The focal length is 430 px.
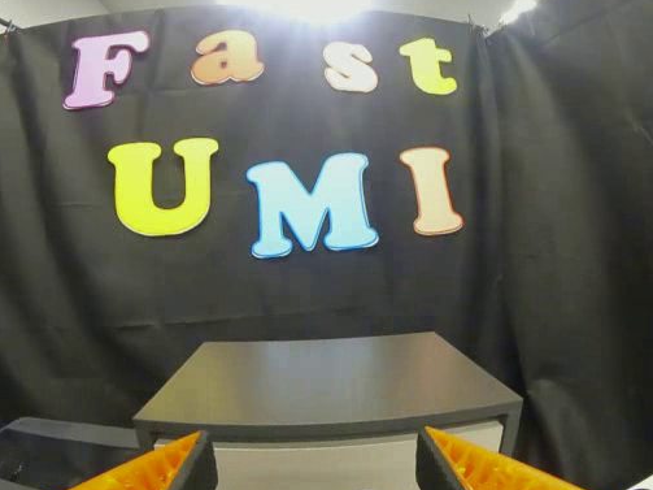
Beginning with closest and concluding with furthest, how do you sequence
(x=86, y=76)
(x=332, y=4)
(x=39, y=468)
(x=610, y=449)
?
(x=39, y=468) < (x=610, y=449) < (x=86, y=76) < (x=332, y=4)

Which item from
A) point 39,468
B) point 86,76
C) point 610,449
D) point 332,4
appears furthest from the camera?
point 332,4

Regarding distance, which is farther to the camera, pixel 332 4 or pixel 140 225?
pixel 332 4

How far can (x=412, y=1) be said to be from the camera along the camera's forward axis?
1.56 m

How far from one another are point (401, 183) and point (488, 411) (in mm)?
972

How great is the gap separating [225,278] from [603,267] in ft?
3.30

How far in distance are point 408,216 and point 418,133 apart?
0.31 meters

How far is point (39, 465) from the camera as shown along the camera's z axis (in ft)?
1.70

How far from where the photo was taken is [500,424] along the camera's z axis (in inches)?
12.78

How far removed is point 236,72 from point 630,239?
124.2 centimetres

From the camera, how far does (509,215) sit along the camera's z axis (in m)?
1.24

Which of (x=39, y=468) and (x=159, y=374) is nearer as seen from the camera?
(x=39, y=468)

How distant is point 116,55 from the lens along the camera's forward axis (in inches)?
43.63

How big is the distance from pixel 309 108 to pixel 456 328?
86.2 centimetres

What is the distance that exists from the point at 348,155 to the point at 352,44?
1.583 ft

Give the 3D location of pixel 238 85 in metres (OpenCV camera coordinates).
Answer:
(-0.267, -0.561, 1.198)

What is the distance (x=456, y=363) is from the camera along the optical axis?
1.478 feet

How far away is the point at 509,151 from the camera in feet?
4.11

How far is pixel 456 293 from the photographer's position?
1199 millimetres

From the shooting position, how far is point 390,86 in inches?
50.24

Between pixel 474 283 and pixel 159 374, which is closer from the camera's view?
pixel 159 374

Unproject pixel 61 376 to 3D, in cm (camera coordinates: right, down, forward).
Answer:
(-67.7, 37.8, 88.7)

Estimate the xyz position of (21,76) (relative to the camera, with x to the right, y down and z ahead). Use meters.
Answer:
(-0.945, -0.617, 0.972)
